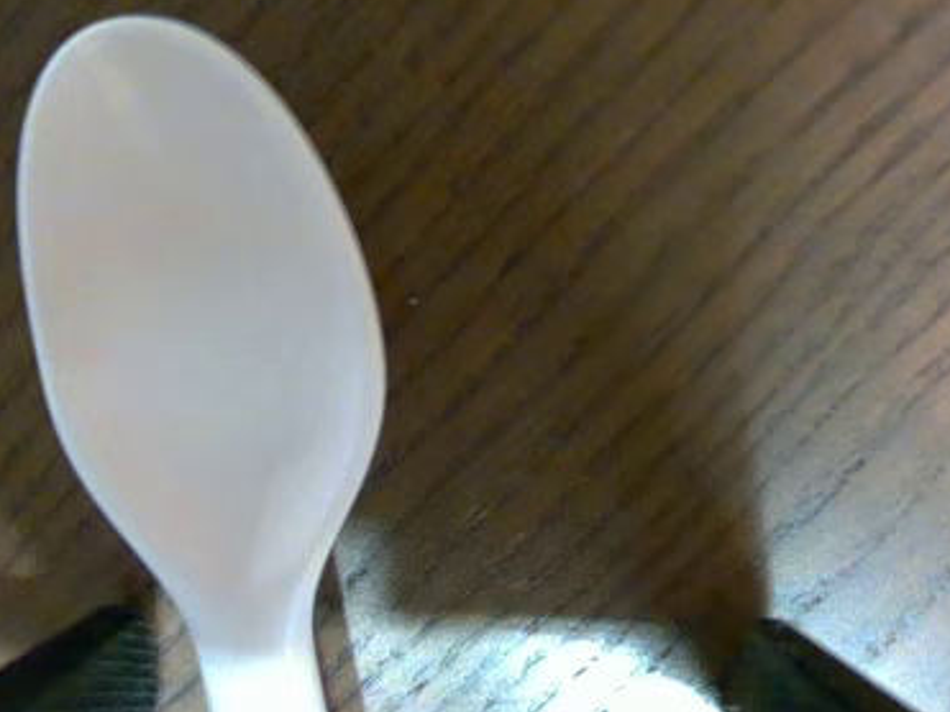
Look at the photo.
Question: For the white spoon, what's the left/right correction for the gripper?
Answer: left 2.5 cm

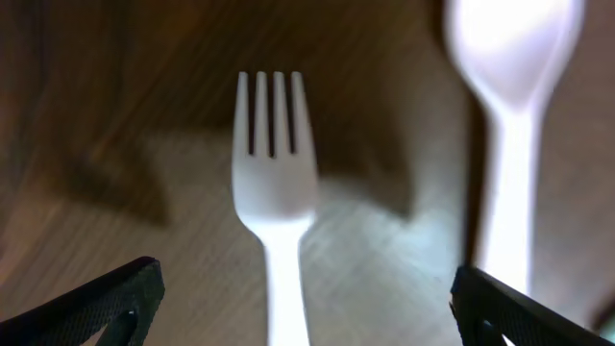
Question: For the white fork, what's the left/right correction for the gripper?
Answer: left 0.9 cm

